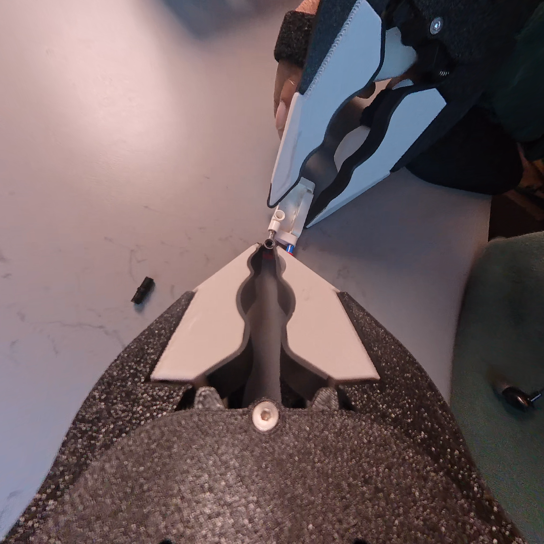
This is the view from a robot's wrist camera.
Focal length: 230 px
From the camera, how far is the spot at column 440, row 223?
22.6 centimetres
Find the distance between the spot at column 21, row 311 and the camera.
11.3 centimetres
Quick check: how far is the spot at column 31, row 205 from the spot at column 353, row 84?
18.1 centimetres
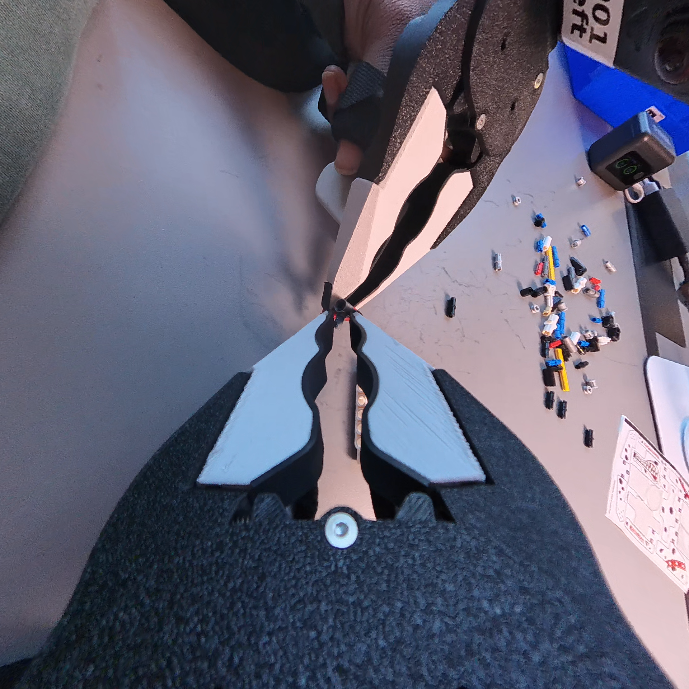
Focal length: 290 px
From the camera, how far is the spot at column 608, row 75?
39.0 centimetres
Find the distance between the spot at column 241, row 93 and the camera.
19.1 centimetres
Quick check: how far is the spot at column 349, row 81 from the spot at column 608, row 75?
50.0 centimetres
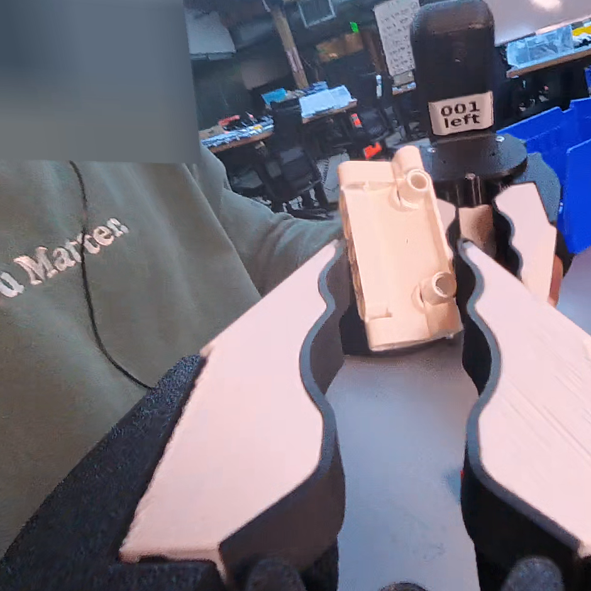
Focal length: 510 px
From the camera, how far is the spot at column 524, row 270?
22.7 centimetres
Find the distance between the spot at column 412, row 364 and the camera.
38.1 centimetres
Quick check: how far is the spot at column 110, row 286 from the spot at column 412, row 364?
21.0 centimetres
